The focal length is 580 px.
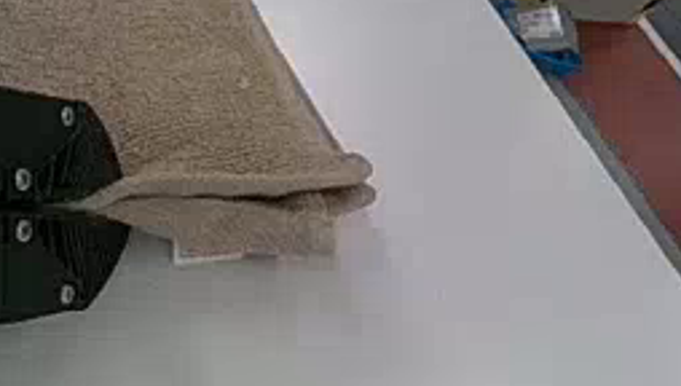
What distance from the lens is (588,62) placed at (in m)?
2.311

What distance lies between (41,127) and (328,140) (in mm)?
132

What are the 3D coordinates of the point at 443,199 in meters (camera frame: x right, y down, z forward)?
(0.050, 0.003, 0.285)

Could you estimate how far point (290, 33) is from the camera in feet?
0.997

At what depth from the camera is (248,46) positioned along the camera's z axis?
26.7 centimetres

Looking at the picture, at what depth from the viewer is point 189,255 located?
0.688 ft

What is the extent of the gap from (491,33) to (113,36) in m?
0.250

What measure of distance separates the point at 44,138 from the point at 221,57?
4.26 inches

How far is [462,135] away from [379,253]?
0.335 ft

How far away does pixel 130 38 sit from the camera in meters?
0.243

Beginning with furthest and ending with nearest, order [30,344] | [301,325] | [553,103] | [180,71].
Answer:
[553,103]
[180,71]
[301,325]
[30,344]

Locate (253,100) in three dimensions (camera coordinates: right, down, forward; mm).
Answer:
(-38, -40, 252)

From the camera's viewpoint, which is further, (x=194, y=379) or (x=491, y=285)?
(x=491, y=285)

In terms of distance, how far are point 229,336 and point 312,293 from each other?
3.8 cm

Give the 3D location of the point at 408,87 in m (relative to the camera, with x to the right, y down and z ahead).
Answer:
(0.037, -0.058, 0.322)

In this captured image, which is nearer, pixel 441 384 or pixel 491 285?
pixel 441 384

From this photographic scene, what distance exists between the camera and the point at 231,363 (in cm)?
19.6

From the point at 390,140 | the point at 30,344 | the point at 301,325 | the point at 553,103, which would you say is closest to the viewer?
the point at 30,344

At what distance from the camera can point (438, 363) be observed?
0.763 ft

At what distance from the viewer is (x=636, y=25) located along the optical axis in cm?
273.4

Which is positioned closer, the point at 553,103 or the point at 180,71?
the point at 180,71

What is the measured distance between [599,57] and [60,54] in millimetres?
2479

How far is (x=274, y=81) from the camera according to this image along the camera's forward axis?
0.262m
